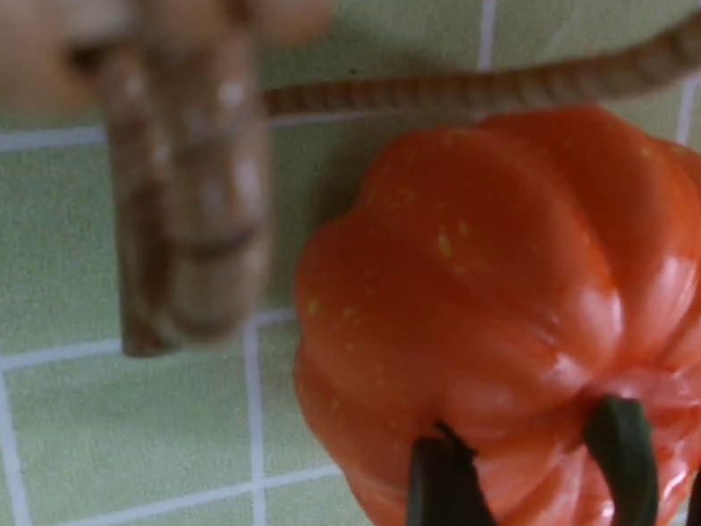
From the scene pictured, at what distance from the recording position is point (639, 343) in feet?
0.388

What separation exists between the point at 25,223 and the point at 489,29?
0.093 metres

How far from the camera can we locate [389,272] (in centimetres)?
12.2

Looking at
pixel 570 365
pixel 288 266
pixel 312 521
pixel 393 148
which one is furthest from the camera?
pixel 312 521

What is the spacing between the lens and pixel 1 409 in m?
0.145

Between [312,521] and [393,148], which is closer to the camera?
[393,148]

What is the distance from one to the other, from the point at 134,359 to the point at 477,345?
0.233ft

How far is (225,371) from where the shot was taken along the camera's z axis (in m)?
0.161

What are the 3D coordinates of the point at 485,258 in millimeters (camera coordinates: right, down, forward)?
(19, -1, 117)

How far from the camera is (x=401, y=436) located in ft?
0.392

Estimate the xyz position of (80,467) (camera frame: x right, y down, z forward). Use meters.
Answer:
(-0.054, 0.041, 0.156)

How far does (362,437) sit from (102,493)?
6.6 cm

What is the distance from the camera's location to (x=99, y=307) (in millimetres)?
146

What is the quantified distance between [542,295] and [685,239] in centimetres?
2.3

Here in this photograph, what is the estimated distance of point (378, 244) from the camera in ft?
0.410

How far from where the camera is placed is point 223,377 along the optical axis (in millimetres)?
161

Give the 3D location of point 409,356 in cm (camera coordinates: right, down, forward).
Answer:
(0.8, 1.3, 11.6)

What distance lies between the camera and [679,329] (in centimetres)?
12.3

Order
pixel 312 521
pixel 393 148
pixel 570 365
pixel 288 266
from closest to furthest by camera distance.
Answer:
1. pixel 570 365
2. pixel 393 148
3. pixel 288 266
4. pixel 312 521

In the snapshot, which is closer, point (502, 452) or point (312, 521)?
point (502, 452)

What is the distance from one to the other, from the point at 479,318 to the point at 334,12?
0.063 metres

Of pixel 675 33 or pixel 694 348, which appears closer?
pixel 694 348

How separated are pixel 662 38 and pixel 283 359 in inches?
3.92
